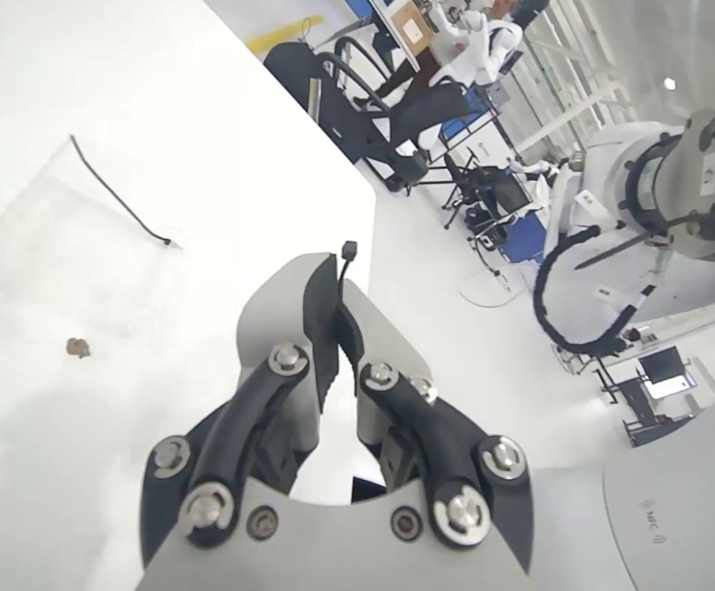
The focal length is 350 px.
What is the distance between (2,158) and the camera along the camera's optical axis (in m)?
0.20

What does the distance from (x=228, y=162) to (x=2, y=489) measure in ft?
1.14

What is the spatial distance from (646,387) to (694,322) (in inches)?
51.84

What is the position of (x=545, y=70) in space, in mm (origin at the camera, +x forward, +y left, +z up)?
(4973, -2788, 3322)

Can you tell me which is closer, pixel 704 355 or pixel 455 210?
pixel 455 210

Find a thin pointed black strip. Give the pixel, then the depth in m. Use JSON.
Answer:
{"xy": [615, 252], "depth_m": 0.227}

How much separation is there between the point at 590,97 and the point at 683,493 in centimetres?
638.3

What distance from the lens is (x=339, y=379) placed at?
1.198 ft

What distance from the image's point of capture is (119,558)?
0.16 meters

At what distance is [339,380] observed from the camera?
36.4 cm

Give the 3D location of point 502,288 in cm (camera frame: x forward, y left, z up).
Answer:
(437.5, -178.4, 9.0)

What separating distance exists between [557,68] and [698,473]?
6.33 metres

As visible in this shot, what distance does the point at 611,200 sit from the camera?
8.91 inches

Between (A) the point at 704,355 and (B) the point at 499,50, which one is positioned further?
(A) the point at 704,355

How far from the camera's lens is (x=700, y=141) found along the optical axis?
15.6 cm

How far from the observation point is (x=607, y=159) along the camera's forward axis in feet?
0.78

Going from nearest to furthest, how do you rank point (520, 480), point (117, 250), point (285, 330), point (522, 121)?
point (520, 480), point (285, 330), point (117, 250), point (522, 121)

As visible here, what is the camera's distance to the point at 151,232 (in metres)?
0.26
